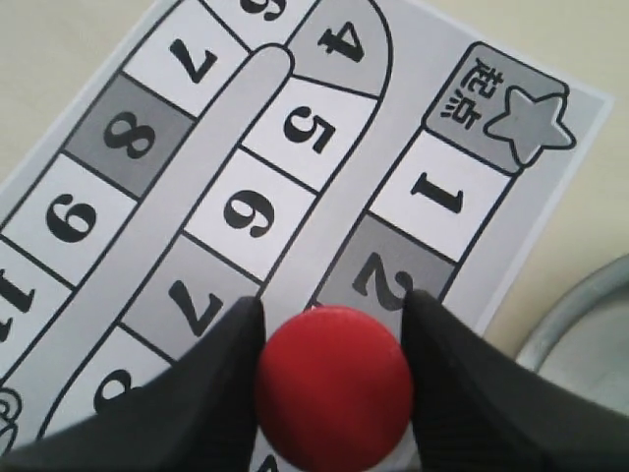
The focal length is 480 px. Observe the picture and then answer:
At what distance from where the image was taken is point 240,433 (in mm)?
91

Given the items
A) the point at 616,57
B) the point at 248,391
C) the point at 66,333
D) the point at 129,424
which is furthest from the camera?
the point at 616,57

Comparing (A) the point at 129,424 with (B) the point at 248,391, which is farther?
(B) the point at 248,391

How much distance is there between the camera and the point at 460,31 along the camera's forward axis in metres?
0.231

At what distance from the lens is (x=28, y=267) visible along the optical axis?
0.209 metres

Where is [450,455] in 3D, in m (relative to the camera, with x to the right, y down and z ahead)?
(0.023, 0.040, 0.083)

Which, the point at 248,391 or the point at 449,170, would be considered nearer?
the point at 248,391

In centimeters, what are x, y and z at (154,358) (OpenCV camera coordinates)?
(-6.4, 5.8, 19.8)

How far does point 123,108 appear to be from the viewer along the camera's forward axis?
8.92 inches

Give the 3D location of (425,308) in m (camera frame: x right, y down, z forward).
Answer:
(0.024, 0.020, 0.104)

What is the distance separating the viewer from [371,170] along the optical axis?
0.704 ft

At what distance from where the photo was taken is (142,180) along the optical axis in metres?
0.218

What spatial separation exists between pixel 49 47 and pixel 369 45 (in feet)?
0.506

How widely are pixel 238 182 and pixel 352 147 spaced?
0.053 m

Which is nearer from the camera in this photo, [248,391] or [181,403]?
[181,403]

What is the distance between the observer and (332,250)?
206mm

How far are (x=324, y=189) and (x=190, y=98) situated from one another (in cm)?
7.7

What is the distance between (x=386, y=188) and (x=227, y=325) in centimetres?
12.9

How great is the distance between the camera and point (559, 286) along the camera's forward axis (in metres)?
0.198

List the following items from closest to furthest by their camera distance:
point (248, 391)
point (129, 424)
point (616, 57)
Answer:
point (129, 424)
point (248, 391)
point (616, 57)

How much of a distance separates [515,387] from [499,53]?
193mm

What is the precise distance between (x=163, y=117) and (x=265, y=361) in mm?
155

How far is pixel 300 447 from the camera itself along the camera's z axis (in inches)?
3.98
